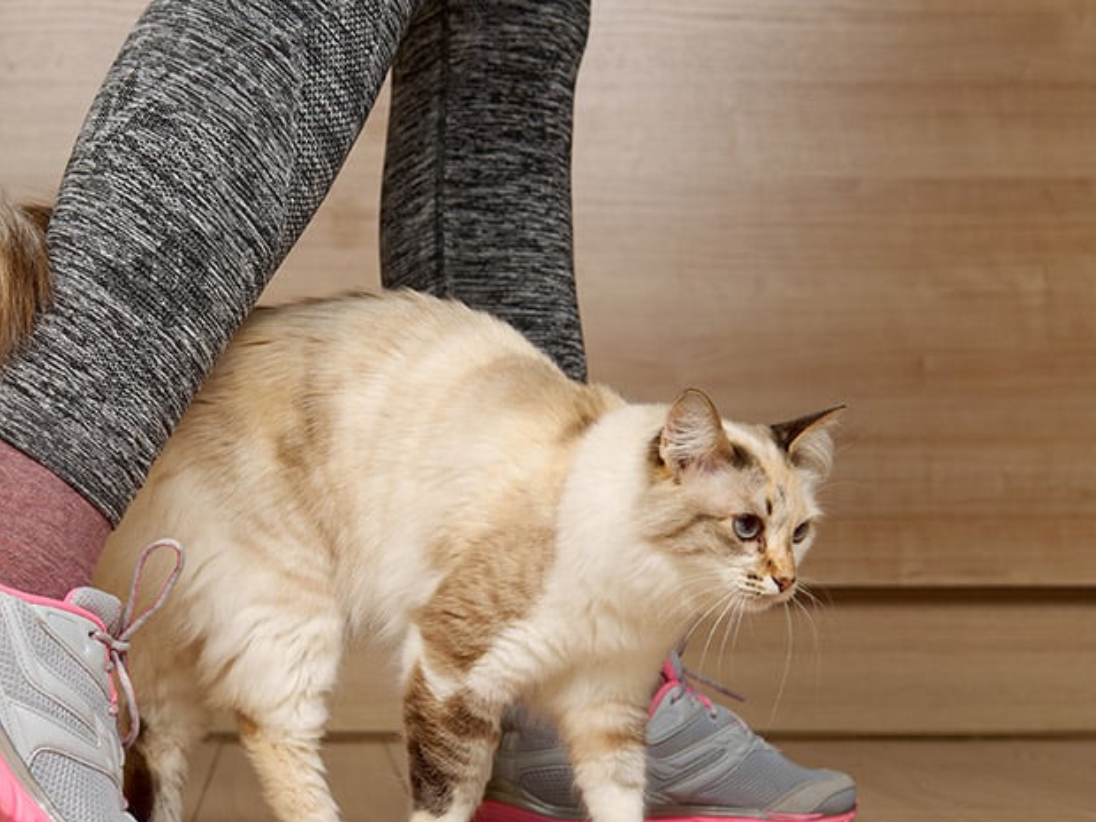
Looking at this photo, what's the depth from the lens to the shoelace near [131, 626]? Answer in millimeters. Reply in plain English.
From the viewpoint of this photo, the shoelace near [131, 626] is 1254 mm away.
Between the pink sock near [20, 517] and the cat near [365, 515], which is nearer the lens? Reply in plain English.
Of the cat near [365, 515] and the pink sock near [20, 517], the one in front from the camera's view is the pink sock.
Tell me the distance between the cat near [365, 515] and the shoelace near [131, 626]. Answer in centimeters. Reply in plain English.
The distance of the cat near [365, 515] from the shoelace near [131, 626] is about 17.0 cm.
